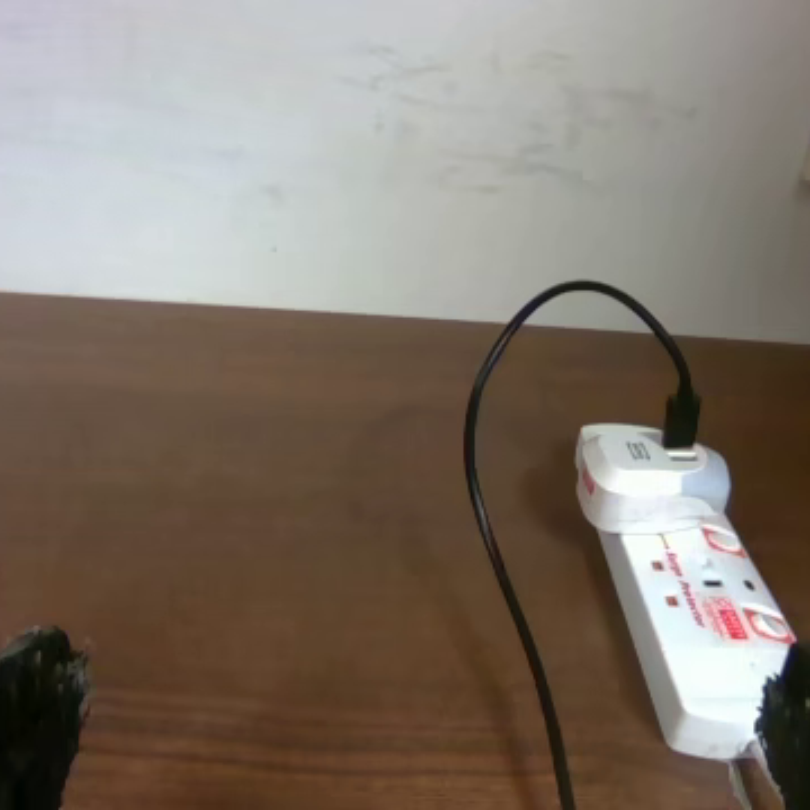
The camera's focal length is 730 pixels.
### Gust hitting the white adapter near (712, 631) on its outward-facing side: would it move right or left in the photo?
left

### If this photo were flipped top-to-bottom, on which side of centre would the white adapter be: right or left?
right

